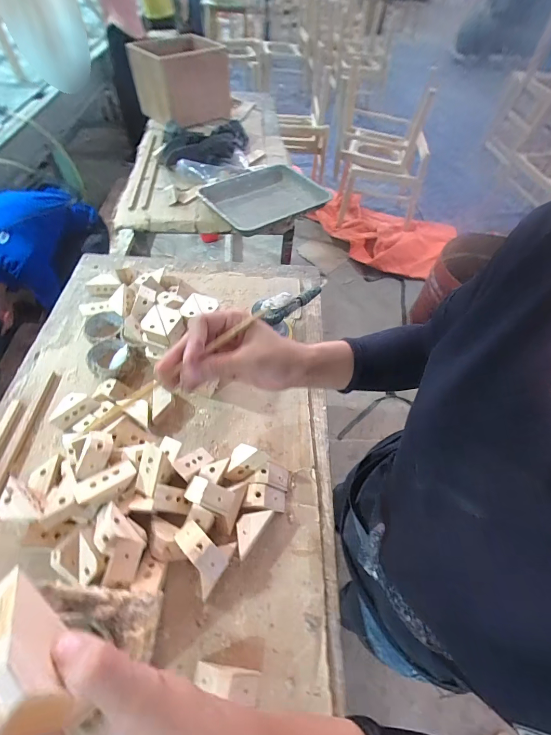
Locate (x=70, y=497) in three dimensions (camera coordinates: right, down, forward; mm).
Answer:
(-307, 195, 493)

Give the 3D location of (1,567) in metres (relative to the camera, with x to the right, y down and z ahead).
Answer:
(-0.415, 0.303, 0.499)

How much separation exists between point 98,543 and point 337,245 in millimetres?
2332

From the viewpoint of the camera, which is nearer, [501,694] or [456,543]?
[501,694]

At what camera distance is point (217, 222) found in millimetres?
1034

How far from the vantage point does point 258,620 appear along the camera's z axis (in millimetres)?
471

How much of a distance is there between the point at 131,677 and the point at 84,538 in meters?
0.369

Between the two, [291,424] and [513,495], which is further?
[291,424]

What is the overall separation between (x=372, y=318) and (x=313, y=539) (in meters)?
1.756

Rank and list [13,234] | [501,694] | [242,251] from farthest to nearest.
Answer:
[242,251] → [13,234] → [501,694]

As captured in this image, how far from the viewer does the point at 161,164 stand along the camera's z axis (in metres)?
1.251

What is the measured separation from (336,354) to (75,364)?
0.608 metres

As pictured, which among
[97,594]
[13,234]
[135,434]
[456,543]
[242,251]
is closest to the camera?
[456,543]

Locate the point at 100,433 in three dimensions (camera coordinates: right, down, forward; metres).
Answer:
(-0.299, 0.113, 0.563)

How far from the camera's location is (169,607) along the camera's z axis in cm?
48.1

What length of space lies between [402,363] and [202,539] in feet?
1.199

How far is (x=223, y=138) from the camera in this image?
133.2 centimetres

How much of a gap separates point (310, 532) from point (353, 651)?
0.816 m

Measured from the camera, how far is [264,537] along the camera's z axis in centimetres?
54.0

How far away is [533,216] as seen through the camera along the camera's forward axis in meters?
0.238

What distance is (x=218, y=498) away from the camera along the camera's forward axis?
1.660 feet

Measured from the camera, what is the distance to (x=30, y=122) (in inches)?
72.32

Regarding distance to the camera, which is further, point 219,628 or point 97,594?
point 219,628
